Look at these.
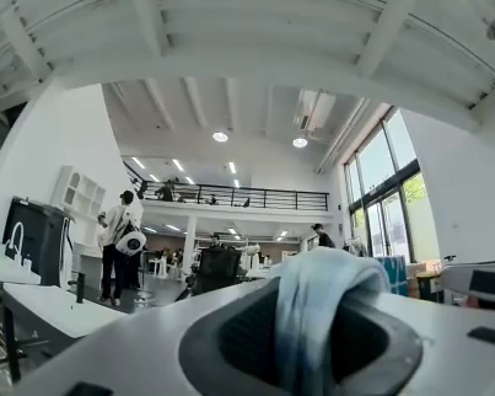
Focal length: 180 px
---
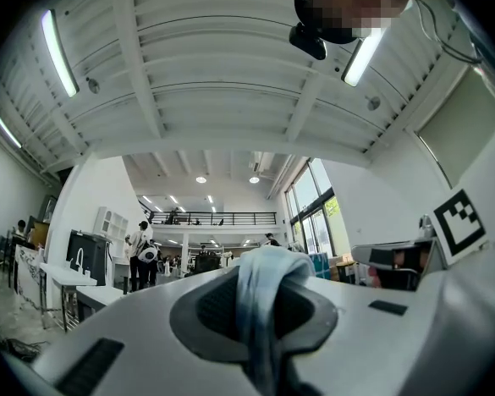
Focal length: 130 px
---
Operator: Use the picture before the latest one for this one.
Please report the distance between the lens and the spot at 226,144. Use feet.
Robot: About 25.5 feet.
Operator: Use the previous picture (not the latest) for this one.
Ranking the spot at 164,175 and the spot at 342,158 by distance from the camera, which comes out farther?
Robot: The spot at 164,175, I'd say.
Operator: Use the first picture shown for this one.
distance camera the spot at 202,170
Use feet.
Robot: Its depth is about 26.5 feet.
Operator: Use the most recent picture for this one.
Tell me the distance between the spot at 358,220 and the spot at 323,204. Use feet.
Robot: 5.7 feet or so.
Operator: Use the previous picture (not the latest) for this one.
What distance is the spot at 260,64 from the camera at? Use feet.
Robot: About 4.6 feet.
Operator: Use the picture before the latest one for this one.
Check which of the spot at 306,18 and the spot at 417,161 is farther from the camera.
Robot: The spot at 417,161 is more distant.
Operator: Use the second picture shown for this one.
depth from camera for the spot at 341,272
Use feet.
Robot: Somewhere near 7.8 feet.
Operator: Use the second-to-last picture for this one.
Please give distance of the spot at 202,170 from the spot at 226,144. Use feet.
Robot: Somewhere around 5.0 feet.
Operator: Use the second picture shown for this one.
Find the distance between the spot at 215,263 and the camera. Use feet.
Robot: 7.3 feet or so.
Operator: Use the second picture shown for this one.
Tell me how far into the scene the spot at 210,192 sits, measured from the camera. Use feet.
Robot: About 25.3 feet from the camera.
